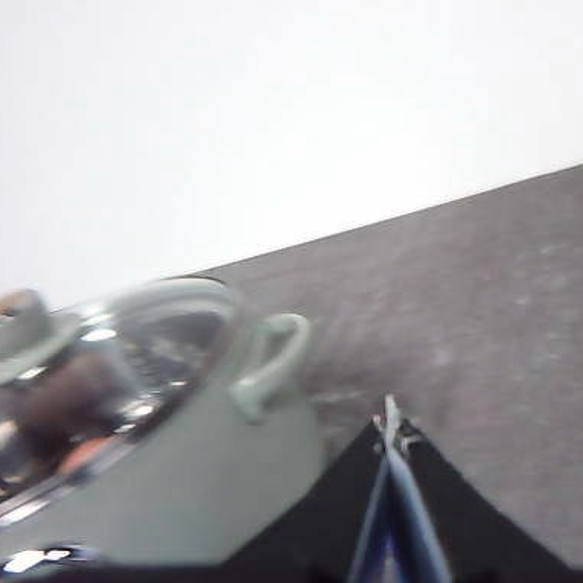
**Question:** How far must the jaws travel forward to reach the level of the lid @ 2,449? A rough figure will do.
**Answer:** 27 centimetres.

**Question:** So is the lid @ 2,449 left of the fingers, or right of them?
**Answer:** Left.

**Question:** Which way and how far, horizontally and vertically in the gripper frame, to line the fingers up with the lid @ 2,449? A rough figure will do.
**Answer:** Left by 25 centimetres; down by 18 centimetres.

